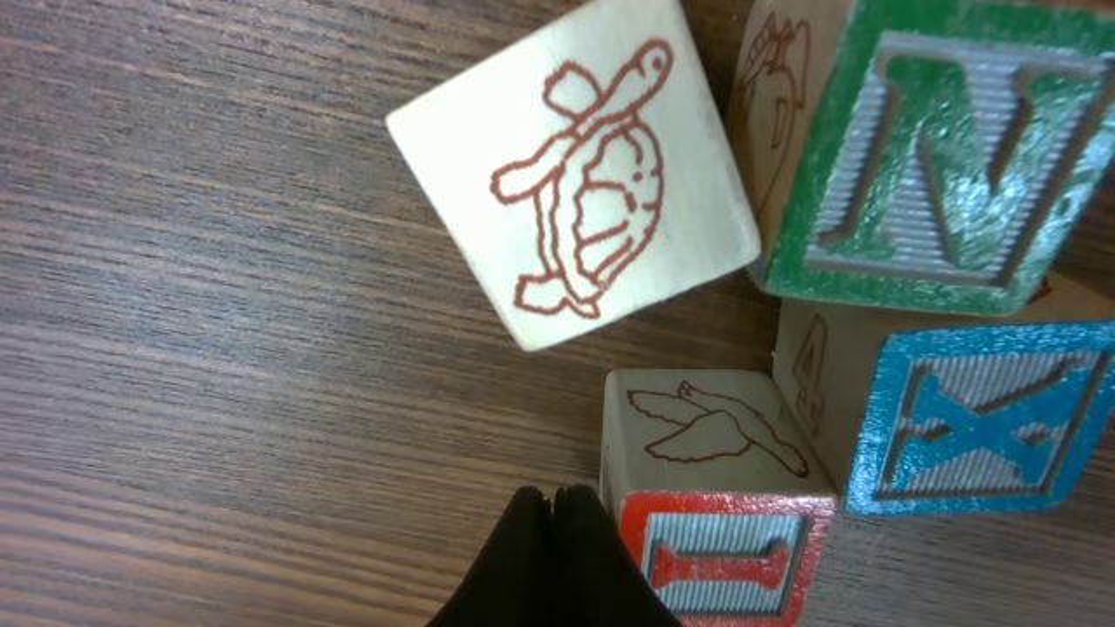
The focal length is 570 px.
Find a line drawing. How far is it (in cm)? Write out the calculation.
Position in the image: (589, 180)
Opposite edges: (567, 309), (585, 68)
Apparent span = √((585 - 567)² + (309 - 68)²) = 242 px
True span ≈ 2.5 cm
Depth = focal length × true span / apparent span = 570 × 2.5 / 242 = 5.9 cm
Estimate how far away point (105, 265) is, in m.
0.096
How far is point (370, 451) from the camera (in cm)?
11.4
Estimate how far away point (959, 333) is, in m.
0.064
